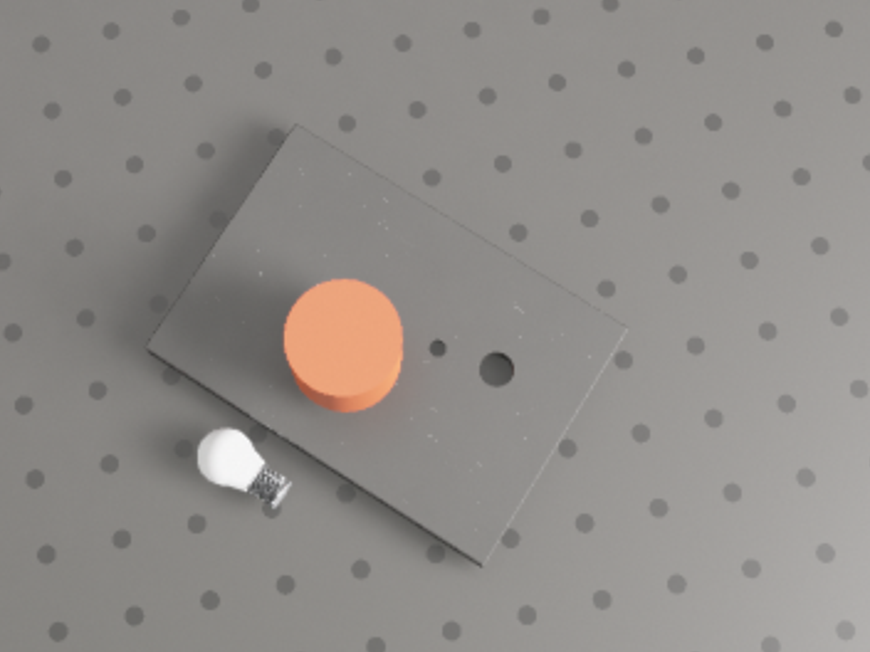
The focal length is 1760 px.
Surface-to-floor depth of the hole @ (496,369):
0.01 meters
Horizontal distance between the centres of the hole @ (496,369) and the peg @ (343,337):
0.05 meters
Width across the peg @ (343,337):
0.04 meters
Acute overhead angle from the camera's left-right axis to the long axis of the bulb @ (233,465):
34 degrees
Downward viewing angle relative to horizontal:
80 degrees
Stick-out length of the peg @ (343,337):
0.04 meters
